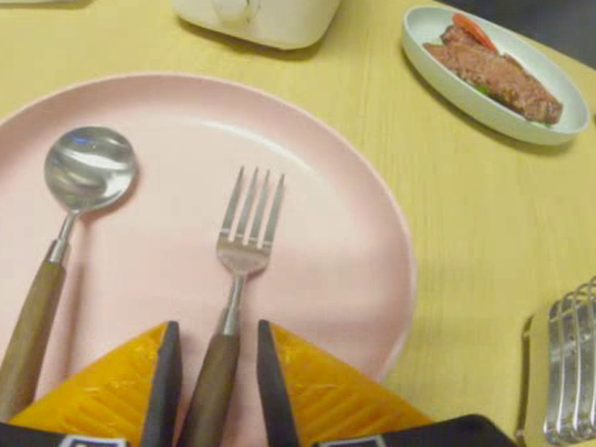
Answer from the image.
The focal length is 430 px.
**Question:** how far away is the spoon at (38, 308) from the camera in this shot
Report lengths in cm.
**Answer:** 12 centimeters

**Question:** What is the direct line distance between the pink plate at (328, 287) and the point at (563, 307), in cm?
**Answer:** 13 centimeters

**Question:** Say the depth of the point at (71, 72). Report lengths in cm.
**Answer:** 24 centimeters

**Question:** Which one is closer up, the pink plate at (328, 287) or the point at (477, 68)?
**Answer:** the pink plate at (328, 287)

